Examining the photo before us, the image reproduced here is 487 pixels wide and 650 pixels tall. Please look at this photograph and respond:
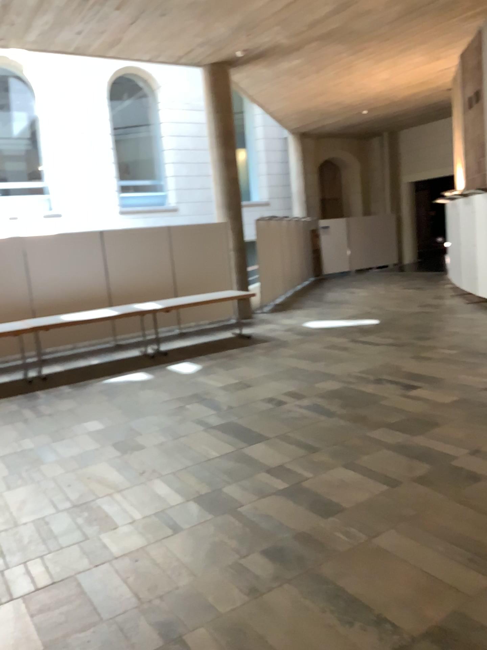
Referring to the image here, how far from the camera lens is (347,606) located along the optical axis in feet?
7.49

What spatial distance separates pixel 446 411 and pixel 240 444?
172 centimetres

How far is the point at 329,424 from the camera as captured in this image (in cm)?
448

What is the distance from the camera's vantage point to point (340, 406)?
16.1 ft

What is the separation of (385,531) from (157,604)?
3.95ft

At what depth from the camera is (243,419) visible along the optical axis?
484 cm

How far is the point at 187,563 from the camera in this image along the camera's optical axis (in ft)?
8.85

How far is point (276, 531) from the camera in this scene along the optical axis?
2.92m

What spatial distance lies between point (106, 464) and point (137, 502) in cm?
74

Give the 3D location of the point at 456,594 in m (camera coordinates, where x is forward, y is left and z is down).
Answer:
(2.30, -0.90, 1.16)

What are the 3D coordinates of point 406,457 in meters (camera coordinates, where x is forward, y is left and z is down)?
(3.70, -1.11, 0.94)

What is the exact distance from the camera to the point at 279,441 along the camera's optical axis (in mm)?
4207

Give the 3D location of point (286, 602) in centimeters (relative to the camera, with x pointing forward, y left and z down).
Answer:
(235, -19, 122)

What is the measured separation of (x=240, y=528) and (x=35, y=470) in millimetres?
1895

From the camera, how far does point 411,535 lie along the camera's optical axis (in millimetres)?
2760

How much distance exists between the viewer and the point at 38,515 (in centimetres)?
338
